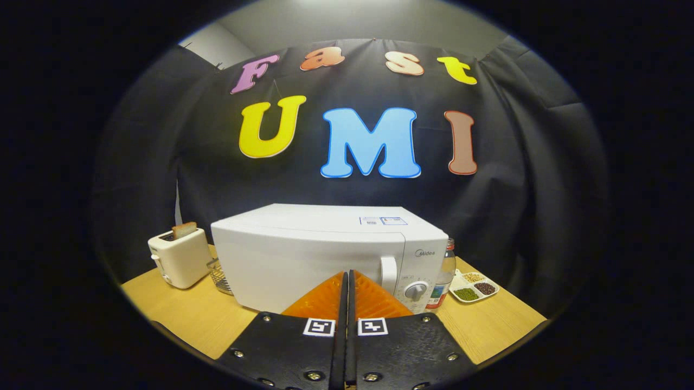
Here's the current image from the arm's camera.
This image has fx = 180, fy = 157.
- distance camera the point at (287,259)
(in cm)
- 23.2cm
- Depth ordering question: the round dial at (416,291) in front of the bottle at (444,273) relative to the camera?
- Yes
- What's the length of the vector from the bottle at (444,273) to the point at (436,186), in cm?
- 39.1cm
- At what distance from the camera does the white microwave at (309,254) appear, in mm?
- 229mm
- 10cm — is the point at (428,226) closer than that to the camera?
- No
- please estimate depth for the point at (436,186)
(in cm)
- 57.1cm
